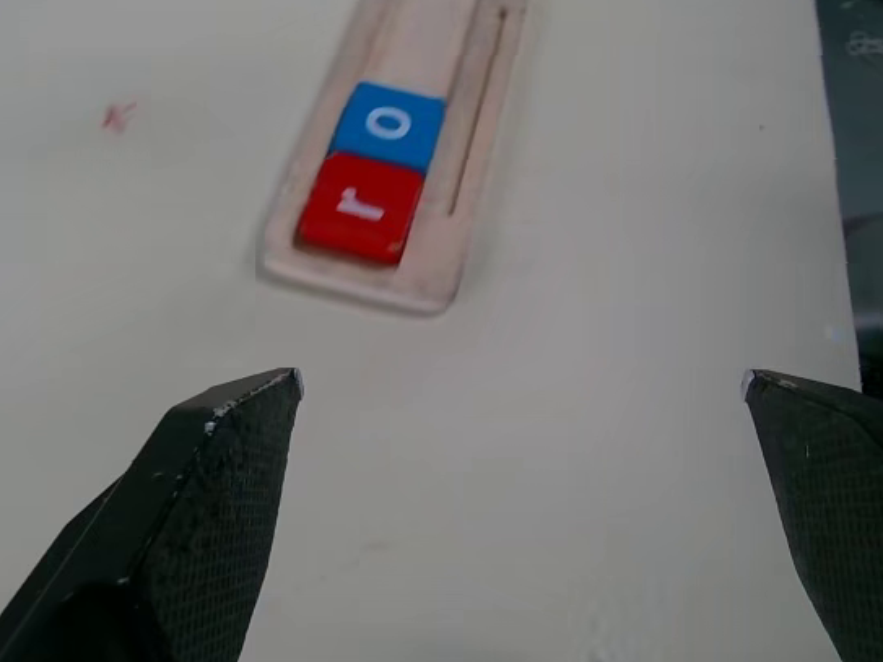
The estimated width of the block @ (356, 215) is 3.0cm.
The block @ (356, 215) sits 19.1cm from the camera.
